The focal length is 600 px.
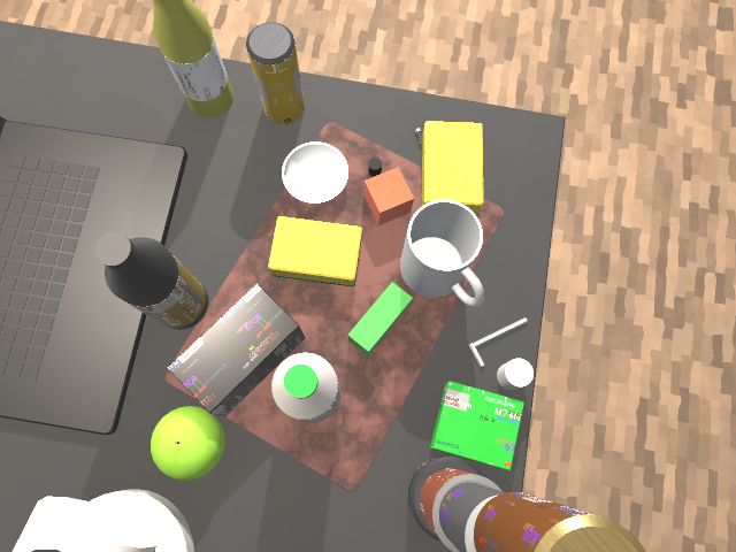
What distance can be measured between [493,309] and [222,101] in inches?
16.61

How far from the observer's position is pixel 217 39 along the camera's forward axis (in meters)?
1.652

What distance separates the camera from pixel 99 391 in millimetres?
670

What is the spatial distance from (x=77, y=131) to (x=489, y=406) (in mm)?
600

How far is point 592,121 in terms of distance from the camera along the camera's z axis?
160.3cm

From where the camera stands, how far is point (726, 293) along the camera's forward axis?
1484mm

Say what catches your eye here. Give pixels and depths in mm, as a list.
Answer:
- sponge (315, 251): 694 mm
- bottle (306, 388): 540 mm
- block (380, 319): 668 mm
- can (276, 71): 664 mm

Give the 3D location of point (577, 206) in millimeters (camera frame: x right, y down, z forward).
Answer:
(530, -176, 1538)

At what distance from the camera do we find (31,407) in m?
0.664

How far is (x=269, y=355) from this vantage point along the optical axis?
622 mm

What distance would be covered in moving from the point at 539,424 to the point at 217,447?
96.2 cm

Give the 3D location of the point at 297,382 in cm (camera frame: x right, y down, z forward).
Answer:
(-6.3, 9.5, 54.1)

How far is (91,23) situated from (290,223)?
4.377 feet

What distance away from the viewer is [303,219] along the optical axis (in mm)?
740

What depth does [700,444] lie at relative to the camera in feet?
4.555
